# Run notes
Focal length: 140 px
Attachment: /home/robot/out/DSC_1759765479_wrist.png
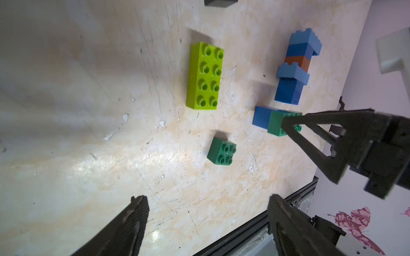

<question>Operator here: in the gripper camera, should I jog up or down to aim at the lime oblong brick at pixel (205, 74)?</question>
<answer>Up.</answer>
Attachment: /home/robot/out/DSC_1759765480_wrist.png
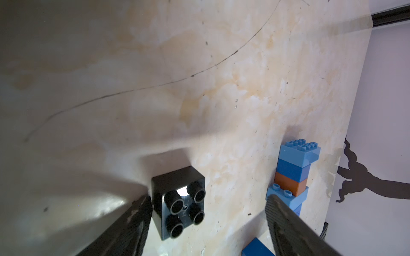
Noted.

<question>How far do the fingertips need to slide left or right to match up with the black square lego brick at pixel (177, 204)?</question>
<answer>Left 18 millimetres.</answer>
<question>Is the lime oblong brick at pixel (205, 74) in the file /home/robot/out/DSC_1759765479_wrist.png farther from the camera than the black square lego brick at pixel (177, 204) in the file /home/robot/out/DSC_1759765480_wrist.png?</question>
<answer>Yes.</answer>
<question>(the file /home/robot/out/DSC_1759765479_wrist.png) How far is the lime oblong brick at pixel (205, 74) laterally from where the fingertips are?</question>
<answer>Left 1 millimetre.</answer>
